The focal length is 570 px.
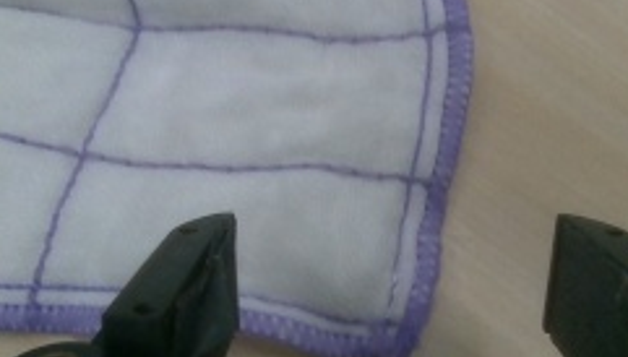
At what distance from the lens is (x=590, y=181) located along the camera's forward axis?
0.142 m

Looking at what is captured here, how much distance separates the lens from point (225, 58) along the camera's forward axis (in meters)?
0.161

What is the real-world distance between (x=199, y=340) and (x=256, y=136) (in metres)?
0.081

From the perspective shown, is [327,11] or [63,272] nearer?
[63,272]

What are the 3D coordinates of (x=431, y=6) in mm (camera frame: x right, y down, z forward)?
(34, -50, 166)

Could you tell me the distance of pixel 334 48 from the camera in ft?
0.529

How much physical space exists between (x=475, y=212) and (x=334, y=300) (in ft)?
0.137

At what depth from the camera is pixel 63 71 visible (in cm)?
16.0

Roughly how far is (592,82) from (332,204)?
81 millimetres

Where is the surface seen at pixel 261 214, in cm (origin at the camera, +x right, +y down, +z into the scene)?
(-1.3, 0.9, 14.1)

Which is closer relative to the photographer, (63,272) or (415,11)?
(63,272)

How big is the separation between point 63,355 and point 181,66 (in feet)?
0.354

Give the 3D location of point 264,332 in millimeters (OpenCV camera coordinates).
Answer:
(-11, 35, 128)

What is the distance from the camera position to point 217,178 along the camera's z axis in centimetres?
14.5

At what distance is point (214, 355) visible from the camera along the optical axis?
0.081 m

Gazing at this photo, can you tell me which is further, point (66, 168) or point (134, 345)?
point (66, 168)

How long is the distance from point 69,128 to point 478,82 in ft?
0.361

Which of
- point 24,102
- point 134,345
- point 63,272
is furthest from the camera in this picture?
point 24,102

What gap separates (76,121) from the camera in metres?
0.153

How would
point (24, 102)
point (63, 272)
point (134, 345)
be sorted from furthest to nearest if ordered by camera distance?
point (24, 102) → point (63, 272) → point (134, 345)

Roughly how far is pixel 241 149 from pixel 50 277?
0.055 m

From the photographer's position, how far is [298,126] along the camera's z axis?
0.151 metres

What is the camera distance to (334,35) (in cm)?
16.3
